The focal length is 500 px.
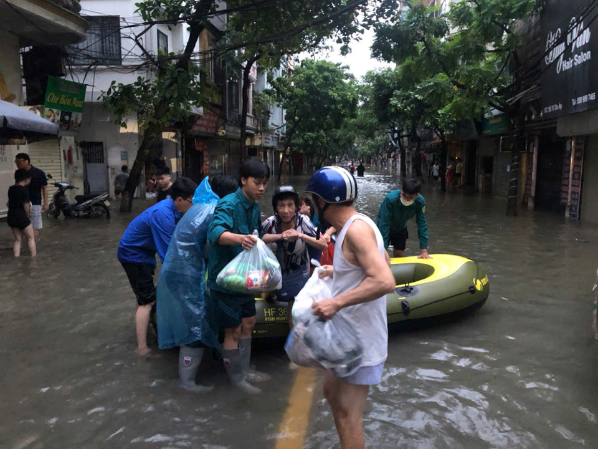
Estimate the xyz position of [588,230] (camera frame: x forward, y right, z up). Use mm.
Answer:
(11227, 6462, -132)

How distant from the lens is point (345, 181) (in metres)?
2.40

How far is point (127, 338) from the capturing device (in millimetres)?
4820

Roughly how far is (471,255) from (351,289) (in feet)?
22.5

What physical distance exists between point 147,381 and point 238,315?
102 centimetres

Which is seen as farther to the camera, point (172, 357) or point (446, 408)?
point (172, 357)

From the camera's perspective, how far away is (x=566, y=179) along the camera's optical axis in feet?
46.2

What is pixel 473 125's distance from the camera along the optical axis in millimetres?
22422

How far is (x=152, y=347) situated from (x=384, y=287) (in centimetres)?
301

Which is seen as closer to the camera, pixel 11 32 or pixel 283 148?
pixel 11 32

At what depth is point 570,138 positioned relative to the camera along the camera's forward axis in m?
13.5

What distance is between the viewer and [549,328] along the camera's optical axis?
5070 millimetres

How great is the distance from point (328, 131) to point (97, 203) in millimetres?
30325

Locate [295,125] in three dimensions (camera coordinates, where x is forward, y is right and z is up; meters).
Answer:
(34.25, -0.23, 6.73)

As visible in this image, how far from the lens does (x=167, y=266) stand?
3.56m

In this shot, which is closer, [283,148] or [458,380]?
[458,380]

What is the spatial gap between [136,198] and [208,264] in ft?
51.3

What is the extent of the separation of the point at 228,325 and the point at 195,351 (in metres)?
0.33

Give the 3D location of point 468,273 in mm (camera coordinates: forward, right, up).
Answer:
(5375, 1815, -523)

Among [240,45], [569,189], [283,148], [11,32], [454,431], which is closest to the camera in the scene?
[454,431]

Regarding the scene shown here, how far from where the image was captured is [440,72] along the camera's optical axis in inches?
576

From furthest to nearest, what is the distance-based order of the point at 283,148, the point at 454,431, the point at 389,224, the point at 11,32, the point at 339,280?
the point at 283,148 > the point at 11,32 > the point at 389,224 > the point at 454,431 > the point at 339,280

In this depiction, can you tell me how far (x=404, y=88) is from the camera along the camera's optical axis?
1499 centimetres
